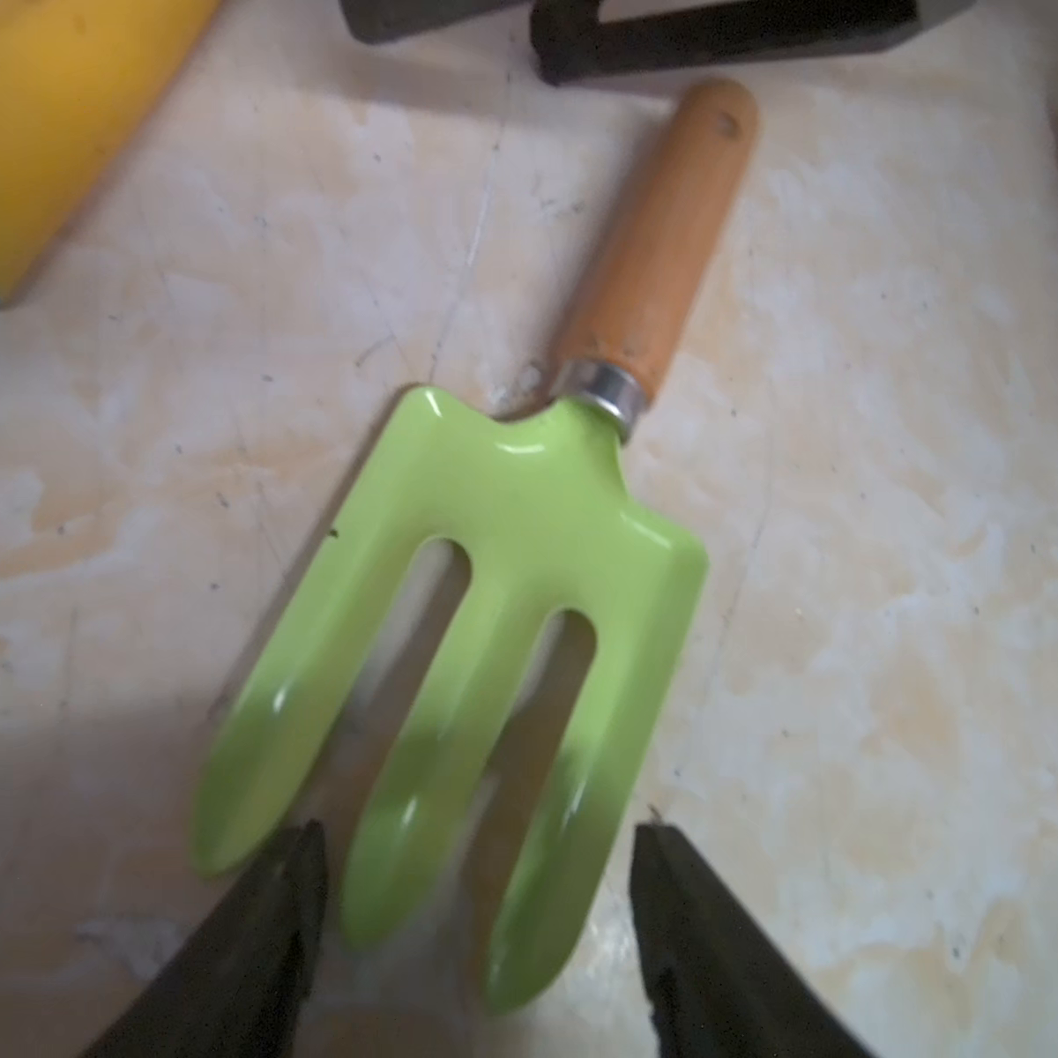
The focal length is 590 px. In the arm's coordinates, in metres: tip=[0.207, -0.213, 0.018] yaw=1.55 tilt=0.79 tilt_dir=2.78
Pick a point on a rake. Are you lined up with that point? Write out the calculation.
Rake: at (499, 511)
Spot straight below the gripper: (453, 842)
Offset right in the picture ≈ 0.009 m
Offset up in the picture ≈ 0.057 m
Picture right, in the arm's axes = (cos(yaw), sin(yaw)) = (cos(1.55), sin(1.55)) = (0.021, 1.000)
Picture up, in the arm's axes = (-sin(yaw), cos(yaw)) = (-1.000, 0.021)
Move = offset right * picture right + offset up * picture up = 0.009 * (0.021, 1.000) + 0.057 * (-1.000, 0.021) = (-0.057, 0.010) m
Target = tip + move = (0.207, -0.213) + (-0.057, 0.010) = (0.150, -0.203) m
Length of the move = sqrt((-0.057)^2 + 0.010^2) = 0.058 m
Lined up (within 0.02 m)? 0.058 >= 0.02, so no
